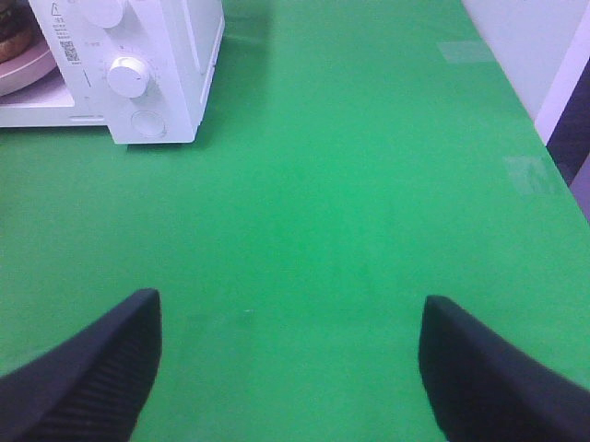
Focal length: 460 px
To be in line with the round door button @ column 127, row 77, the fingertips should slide 15.1 cm to the left.
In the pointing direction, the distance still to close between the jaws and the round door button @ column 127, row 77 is 35.4 cm.
